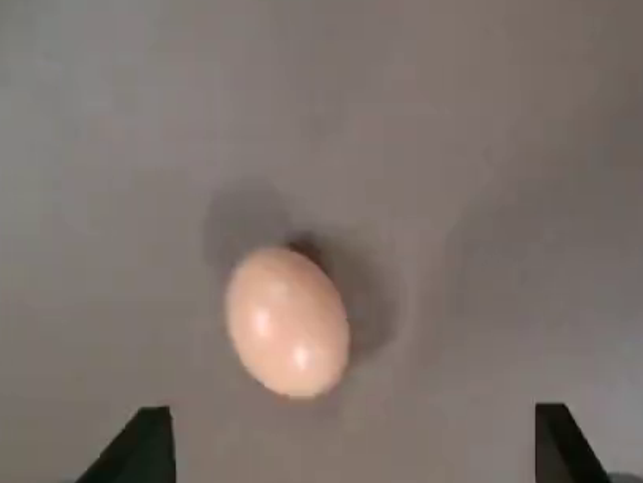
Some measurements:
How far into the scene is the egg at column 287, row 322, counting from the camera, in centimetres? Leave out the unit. 21.9
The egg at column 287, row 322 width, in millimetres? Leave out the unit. 45
